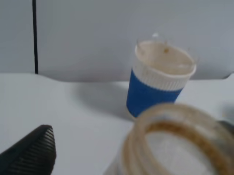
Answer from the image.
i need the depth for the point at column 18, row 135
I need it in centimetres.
Somewhere near 25.5 cm.

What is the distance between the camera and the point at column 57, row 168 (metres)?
Roughly 0.232 m from the viewpoint.

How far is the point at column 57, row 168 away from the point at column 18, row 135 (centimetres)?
I'd say 6.3 cm.

